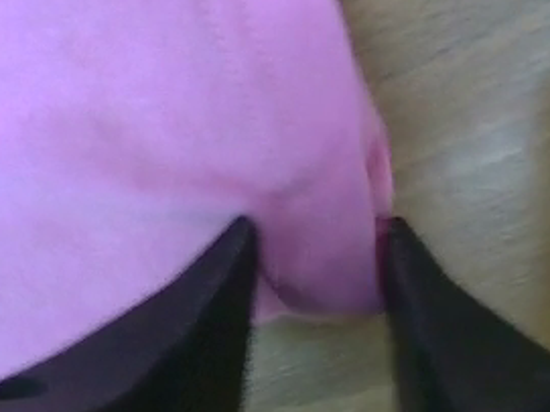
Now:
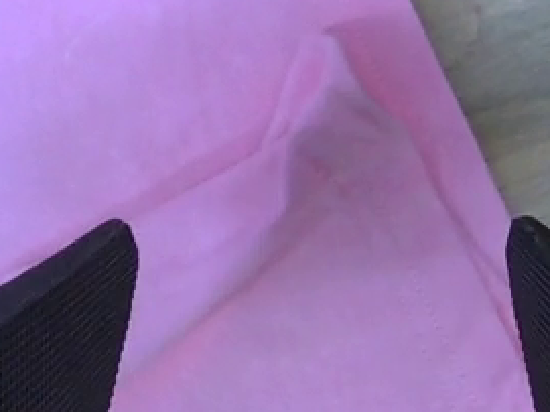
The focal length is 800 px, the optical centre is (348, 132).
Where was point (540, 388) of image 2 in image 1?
on the gripper
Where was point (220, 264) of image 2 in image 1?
out of view
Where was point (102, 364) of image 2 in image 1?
on the gripper
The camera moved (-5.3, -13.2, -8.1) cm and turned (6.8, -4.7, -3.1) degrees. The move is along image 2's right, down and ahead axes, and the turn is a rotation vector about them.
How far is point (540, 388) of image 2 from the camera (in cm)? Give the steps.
Match in image 1: it moves with the camera, so can't triangulate
Depth: about 12.6 cm
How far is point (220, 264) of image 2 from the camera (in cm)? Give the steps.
Match in image 1: out of view, so can't triangulate
Depth: about 21.8 cm
